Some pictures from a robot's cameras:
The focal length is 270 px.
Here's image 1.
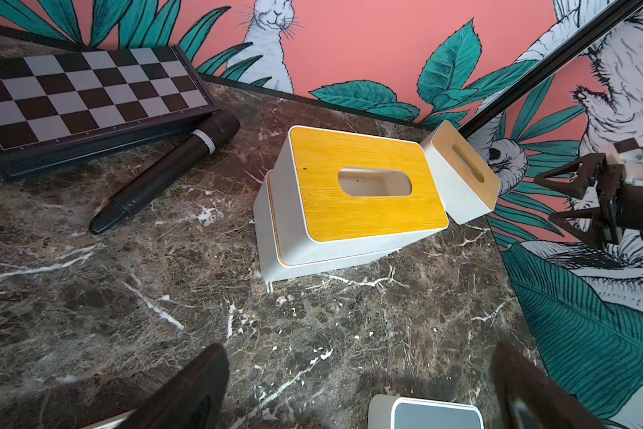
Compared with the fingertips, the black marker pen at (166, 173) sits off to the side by 0.256 m to the left.
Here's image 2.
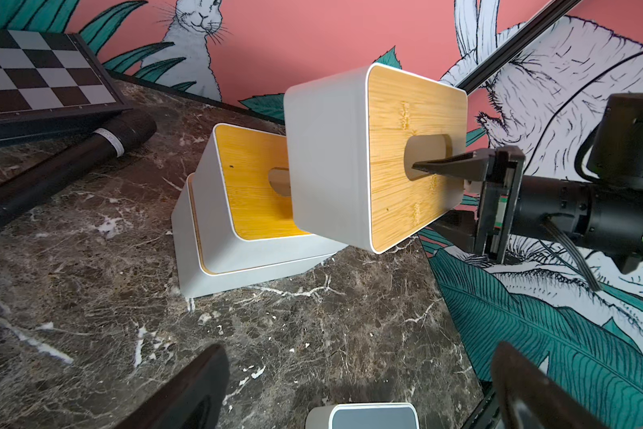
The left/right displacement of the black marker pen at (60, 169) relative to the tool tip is 0.339 m to the left.
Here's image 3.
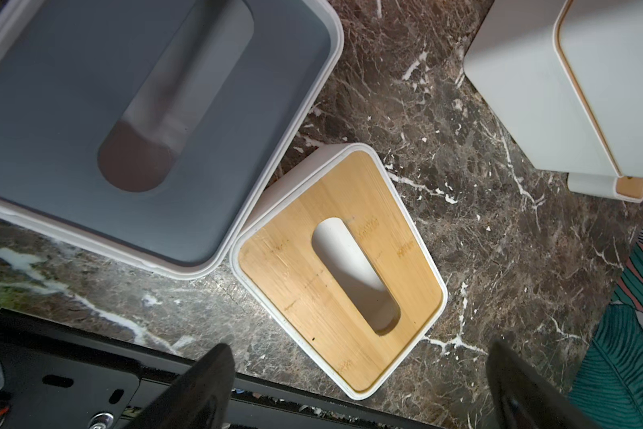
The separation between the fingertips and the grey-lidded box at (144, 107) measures 0.156 m.
